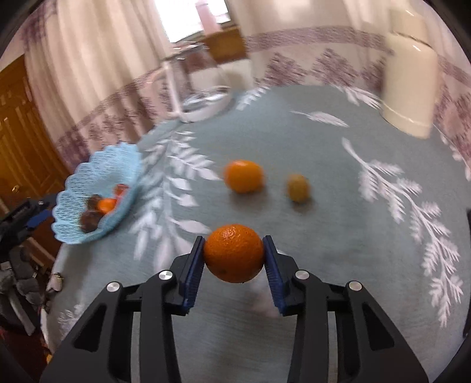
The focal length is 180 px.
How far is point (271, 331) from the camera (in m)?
0.105
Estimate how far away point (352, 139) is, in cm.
21.4
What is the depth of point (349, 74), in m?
0.345
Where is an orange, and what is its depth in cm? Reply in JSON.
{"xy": [234, 257], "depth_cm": 9.7}
